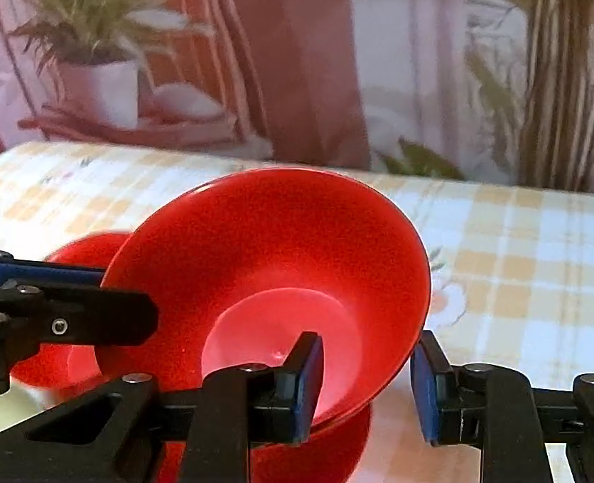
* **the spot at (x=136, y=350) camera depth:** 18.2 cm
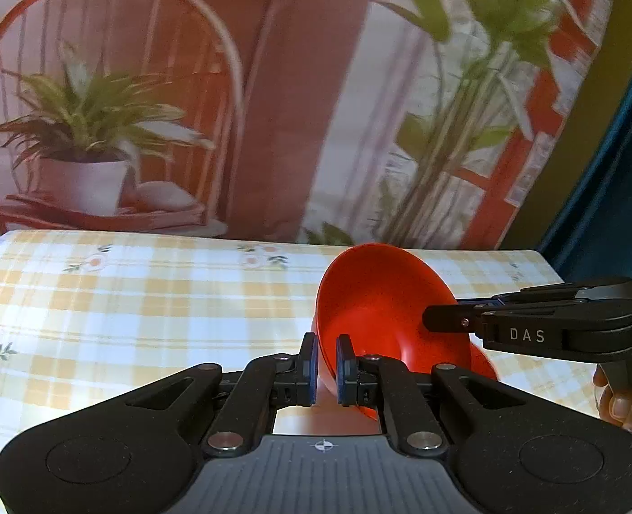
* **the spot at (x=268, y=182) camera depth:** 46.4 cm
